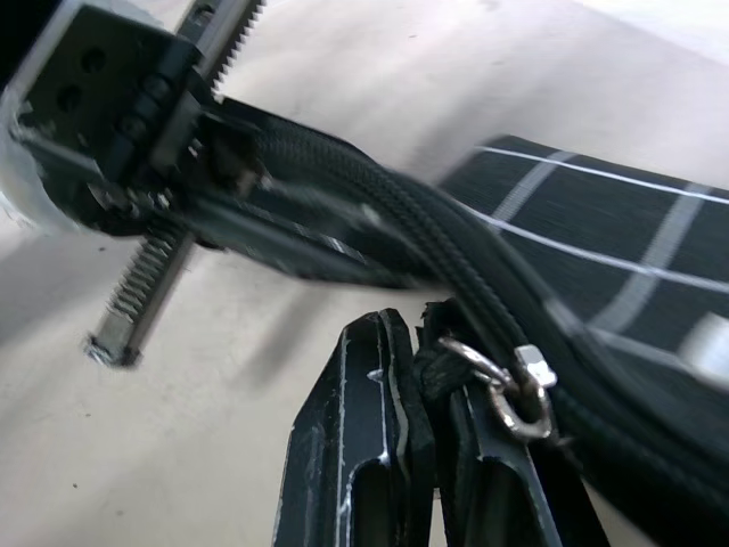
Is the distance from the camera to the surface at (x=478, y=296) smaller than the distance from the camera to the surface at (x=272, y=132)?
Yes
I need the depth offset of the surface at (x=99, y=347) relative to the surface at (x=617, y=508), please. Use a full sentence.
Behind the surface at (x=617, y=508), at a greater camera distance, sits the surface at (x=99, y=347), by 49 millimetres.
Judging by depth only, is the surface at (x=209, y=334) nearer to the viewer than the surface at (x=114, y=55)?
No
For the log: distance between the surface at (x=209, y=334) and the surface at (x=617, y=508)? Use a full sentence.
Measured point to point, the surface at (x=209, y=334) and the surface at (x=617, y=508) are 133 millimetres apart.
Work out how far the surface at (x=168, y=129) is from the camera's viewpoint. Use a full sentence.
The camera is separated from the surface at (x=168, y=129) by 96 millimetres.
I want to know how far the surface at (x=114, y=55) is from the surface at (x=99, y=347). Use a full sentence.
Measured point to point, the surface at (x=114, y=55) and the surface at (x=99, y=347) are 67 millimetres apart.
